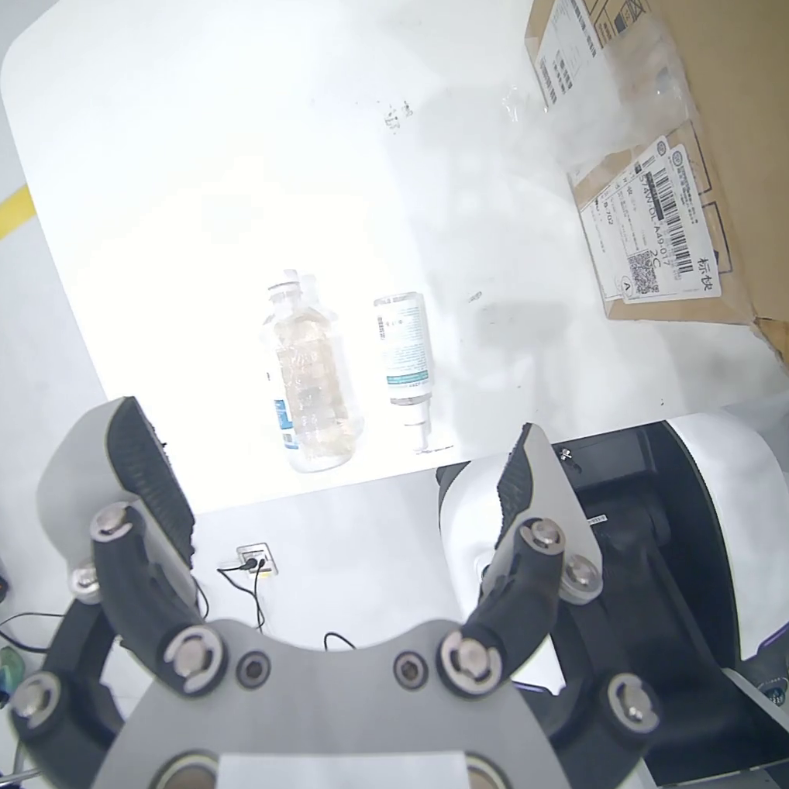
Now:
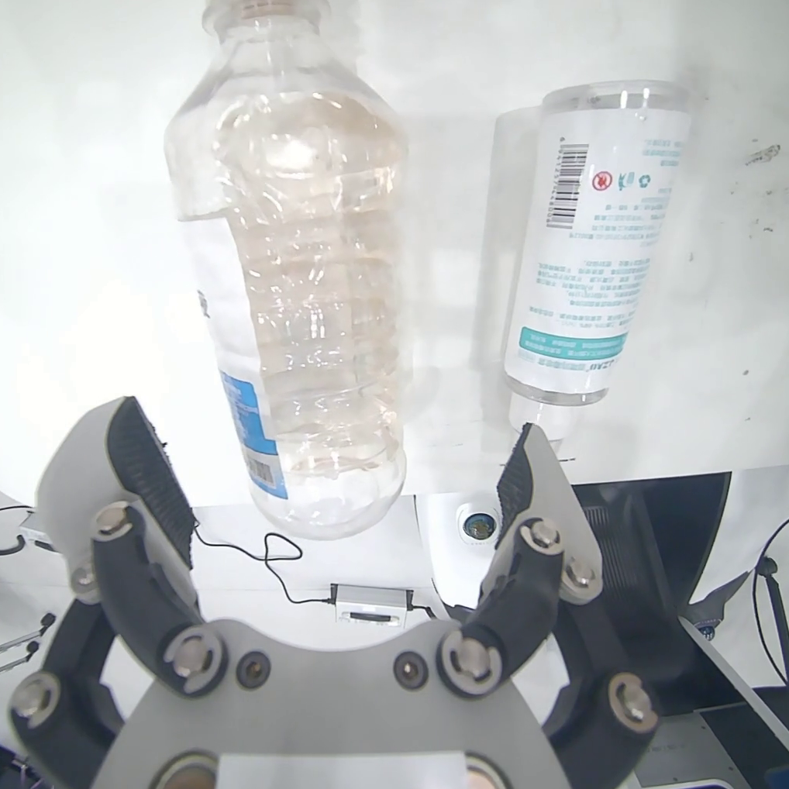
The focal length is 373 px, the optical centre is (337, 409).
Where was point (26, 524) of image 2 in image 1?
hidden
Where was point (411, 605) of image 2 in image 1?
hidden
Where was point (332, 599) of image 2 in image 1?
hidden
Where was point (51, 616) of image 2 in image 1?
hidden
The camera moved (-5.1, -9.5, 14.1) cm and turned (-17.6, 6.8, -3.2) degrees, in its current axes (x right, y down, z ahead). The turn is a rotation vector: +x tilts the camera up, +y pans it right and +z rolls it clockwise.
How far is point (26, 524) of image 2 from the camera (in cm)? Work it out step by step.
Same point in image 1: hidden, so can't triangulate
Estimated depth ~ 126.8 cm
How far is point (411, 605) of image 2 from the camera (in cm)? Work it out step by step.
Same point in image 1: hidden, so can't triangulate
Estimated depth ~ 128.5 cm
